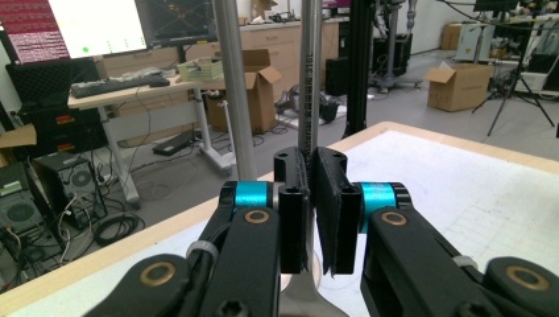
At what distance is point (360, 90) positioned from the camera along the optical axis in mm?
1528

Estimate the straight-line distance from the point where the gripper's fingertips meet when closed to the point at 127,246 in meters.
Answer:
0.418

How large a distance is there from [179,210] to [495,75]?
3460 millimetres

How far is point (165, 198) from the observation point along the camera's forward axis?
169.6 centimetres

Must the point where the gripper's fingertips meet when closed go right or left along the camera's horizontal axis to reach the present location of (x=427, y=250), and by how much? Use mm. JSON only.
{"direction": "right", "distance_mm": 21}

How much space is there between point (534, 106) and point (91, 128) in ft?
12.805

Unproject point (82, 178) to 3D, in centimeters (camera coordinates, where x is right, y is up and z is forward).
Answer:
(-98.3, -10.1, 141.5)

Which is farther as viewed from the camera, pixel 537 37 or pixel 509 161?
pixel 537 37

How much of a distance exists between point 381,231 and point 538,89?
12.236ft

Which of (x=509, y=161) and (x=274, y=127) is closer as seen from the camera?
(x=509, y=161)

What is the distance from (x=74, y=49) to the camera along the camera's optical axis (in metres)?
1.388

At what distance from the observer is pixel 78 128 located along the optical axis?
225.6 cm

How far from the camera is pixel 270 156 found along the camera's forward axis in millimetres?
2112

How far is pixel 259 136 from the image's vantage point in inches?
96.44

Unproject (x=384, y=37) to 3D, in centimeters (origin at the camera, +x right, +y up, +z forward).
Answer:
(130.6, 150.9, 355.8)

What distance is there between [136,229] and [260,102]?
1337 millimetres

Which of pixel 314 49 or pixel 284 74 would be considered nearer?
pixel 314 49

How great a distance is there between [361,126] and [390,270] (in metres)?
1.606

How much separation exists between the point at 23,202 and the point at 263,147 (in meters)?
1.456

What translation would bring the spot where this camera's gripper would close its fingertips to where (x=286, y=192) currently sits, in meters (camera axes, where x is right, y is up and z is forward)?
(-0.008, -0.002, -0.033)

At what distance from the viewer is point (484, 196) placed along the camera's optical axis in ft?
1.502

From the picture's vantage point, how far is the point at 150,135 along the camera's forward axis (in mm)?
2418

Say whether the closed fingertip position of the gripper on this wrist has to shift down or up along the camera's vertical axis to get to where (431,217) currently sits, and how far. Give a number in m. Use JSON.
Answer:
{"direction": "down", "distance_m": 0.079}

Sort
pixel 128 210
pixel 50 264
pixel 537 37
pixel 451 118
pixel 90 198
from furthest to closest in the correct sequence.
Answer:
pixel 537 37 > pixel 451 118 > pixel 128 210 > pixel 90 198 > pixel 50 264

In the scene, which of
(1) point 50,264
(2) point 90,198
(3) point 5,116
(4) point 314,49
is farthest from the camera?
(3) point 5,116

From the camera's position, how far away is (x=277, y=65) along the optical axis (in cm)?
292.1

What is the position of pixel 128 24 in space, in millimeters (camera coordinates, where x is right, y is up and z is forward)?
(-792, 702, 1488)
